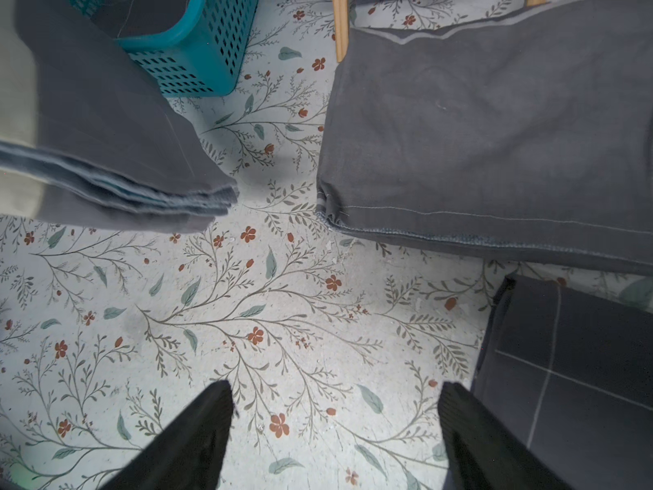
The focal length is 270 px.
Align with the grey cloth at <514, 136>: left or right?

right

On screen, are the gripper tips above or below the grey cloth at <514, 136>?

below

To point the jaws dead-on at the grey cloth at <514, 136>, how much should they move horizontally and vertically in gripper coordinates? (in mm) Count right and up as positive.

[143, 58]

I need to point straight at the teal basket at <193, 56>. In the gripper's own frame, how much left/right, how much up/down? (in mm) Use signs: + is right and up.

[-153, 120]

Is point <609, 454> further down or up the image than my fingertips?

down

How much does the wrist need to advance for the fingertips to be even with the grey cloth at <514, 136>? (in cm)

17.9

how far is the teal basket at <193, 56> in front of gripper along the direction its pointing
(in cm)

26.6

